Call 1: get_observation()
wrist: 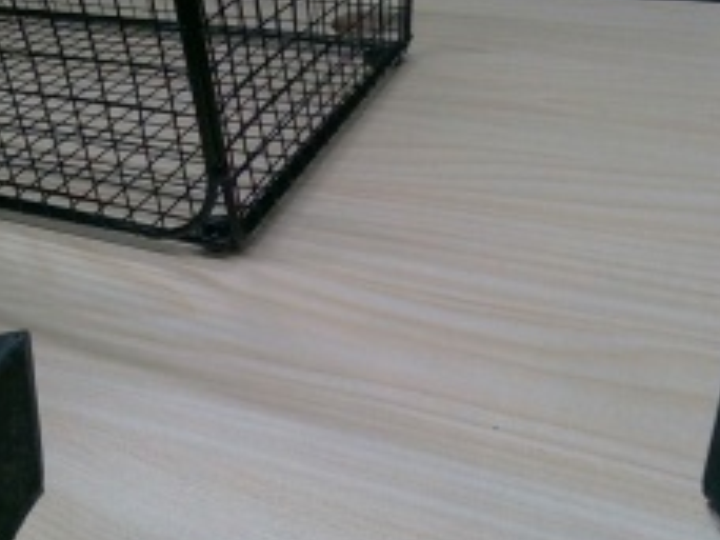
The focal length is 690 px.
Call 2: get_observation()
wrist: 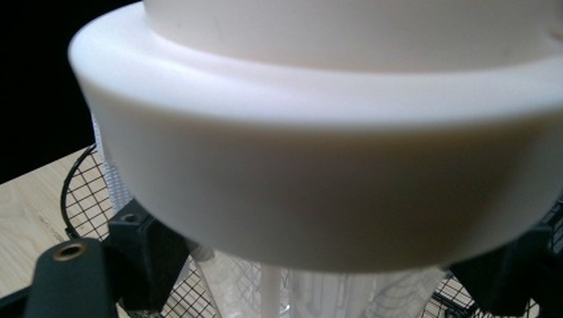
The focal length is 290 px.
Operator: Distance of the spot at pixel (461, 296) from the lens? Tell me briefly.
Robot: 0.309 metres from the camera.
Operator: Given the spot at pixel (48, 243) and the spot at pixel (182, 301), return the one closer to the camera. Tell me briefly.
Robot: The spot at pixel (182, 301) is in front.
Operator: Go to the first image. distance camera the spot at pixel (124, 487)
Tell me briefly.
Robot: Roughly 0.170 metres.
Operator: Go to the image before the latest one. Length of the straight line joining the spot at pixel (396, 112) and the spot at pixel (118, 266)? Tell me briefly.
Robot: They're about 0.161 metres apart.
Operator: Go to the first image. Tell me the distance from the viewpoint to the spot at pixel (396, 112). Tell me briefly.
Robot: Somewhere near 0.339 metres.
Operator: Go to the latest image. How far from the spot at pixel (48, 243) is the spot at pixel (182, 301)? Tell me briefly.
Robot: Straight line: 0.193 metres.
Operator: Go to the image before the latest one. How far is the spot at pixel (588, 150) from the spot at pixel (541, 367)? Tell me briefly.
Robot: Best guess: 0.137 metres.
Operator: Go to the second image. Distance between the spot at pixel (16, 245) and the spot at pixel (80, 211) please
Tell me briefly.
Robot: Approximately 0.071 metres.
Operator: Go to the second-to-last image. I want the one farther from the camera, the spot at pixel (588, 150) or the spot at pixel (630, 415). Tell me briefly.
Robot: The spot at pixel (588, 150) is more distant.
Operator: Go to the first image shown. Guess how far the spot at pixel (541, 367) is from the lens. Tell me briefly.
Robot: It's 0.204 metres away.
